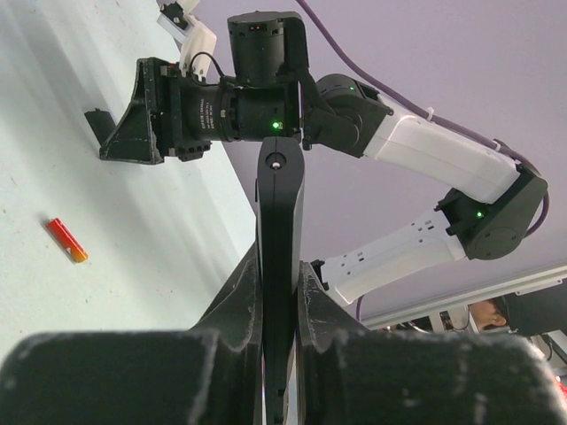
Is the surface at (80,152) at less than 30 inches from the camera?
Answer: yes
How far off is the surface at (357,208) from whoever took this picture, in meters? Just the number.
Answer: 0.819
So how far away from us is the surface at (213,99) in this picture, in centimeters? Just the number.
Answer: 34.7
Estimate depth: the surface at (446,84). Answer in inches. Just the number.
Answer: 27.6
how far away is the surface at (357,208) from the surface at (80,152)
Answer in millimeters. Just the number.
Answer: 603
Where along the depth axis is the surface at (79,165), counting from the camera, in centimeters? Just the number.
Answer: 34.5
